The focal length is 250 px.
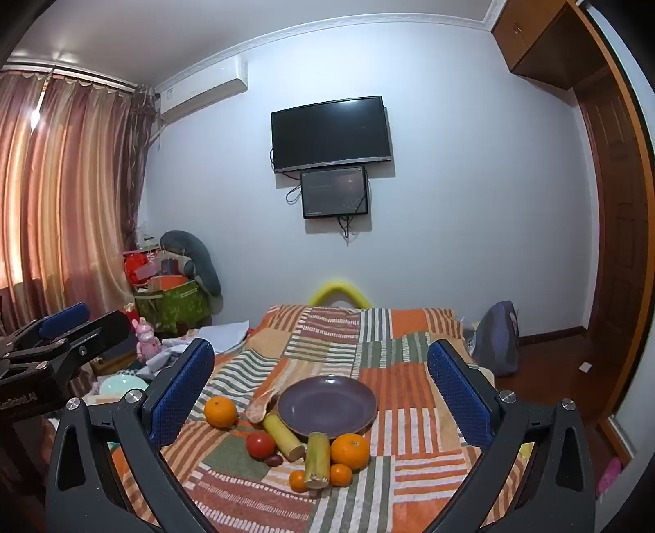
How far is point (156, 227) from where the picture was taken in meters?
1.873

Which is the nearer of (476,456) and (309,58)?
(476,456)

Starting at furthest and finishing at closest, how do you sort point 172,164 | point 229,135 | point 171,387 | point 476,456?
point 172,164
point 229,135
point 476,456
point 171,387

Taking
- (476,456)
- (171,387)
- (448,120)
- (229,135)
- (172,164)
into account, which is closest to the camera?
(171,387)

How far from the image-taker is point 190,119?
1625 millimetres

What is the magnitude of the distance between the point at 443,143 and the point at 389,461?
1.587m

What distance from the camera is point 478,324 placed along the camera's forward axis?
4.524 feet

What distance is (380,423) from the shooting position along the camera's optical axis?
392 mm

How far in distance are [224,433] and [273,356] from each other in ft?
1.004

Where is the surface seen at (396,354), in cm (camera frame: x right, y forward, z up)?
(20.2, 63.0, -21.8)

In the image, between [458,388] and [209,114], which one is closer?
[458,388]

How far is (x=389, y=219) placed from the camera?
1457 millimetres

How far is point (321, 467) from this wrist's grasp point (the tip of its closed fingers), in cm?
25.8

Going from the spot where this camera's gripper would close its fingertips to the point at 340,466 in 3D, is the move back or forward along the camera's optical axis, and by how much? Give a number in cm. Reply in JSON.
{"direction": "forward", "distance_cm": 15.3}

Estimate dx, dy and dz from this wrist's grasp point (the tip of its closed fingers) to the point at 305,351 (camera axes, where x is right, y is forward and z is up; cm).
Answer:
(-4.3, 57.1, -18.9)

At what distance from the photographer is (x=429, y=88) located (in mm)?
1206

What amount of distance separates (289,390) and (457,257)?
1331mm

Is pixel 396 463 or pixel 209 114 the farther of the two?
pixel 209 114

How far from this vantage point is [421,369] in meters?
0.554

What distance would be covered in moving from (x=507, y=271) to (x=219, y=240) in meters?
2.023

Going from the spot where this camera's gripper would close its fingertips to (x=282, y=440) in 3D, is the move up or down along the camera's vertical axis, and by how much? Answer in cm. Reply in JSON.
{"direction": "down", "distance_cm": 23.7}

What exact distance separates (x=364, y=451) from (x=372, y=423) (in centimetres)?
9.6

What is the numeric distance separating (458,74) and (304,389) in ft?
6.403

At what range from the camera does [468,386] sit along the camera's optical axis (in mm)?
77

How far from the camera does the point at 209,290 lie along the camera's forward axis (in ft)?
5.587

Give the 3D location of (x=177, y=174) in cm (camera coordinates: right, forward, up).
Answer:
(-117.9, 173.9, 80.5)

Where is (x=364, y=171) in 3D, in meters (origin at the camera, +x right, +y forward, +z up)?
(0.254, 1.363, 0.572)
